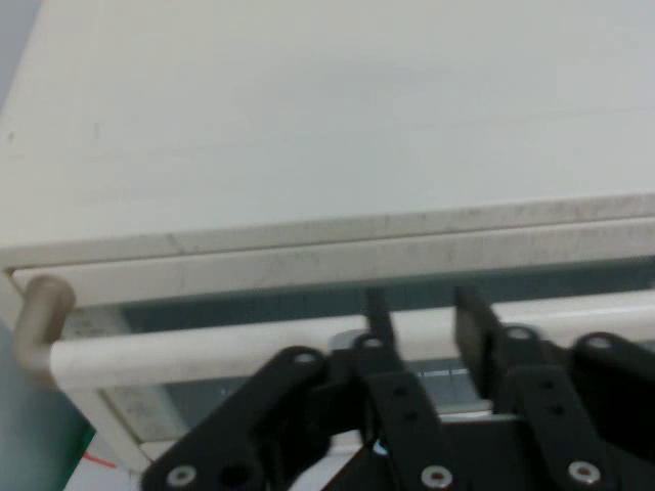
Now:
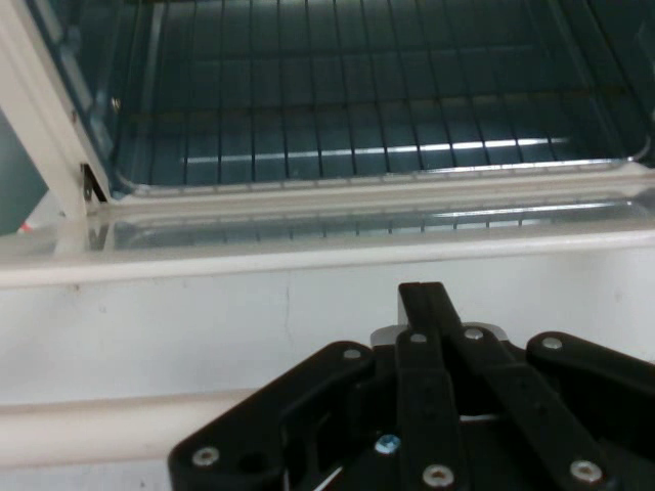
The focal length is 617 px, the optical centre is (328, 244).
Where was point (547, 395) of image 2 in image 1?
on the gripper
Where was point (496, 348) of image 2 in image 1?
on the gripper
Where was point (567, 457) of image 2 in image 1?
on the gripper
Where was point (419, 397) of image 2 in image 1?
on the gripper
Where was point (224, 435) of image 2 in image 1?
on the gripper
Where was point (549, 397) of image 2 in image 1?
on the gripper
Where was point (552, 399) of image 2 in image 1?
on the gripper
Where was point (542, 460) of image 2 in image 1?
on the gripper
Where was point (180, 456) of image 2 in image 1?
on the gripper
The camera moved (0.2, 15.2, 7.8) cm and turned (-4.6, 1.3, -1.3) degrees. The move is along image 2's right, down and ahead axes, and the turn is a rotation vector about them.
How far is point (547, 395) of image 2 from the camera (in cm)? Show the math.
In image 1: it moves with the camera, so can't triangulate
Estimated depth ~ 11.5 cm
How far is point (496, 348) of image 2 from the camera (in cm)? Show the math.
In image 1: it moves with the camera, so can't triangulate
Estimated depth ~ 14.2 cm
